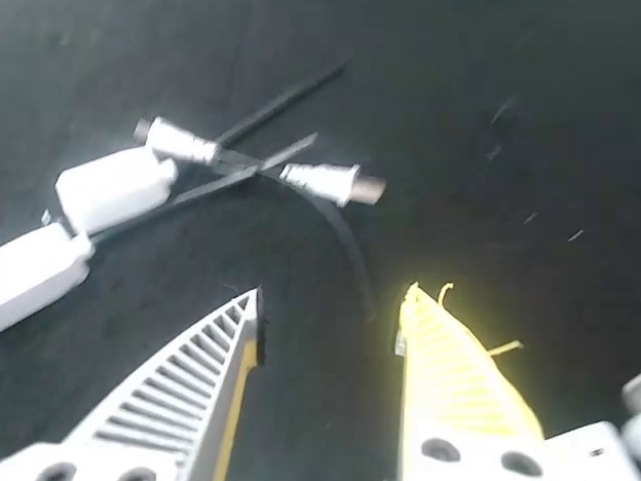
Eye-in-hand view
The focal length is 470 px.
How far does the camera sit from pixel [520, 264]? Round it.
Roughly 23 centimeters
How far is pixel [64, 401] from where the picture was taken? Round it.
Roughly 20 centimeters
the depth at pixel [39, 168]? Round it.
Roughly 27 centimeters
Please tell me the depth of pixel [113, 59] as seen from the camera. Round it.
Roughly 32 centimeters
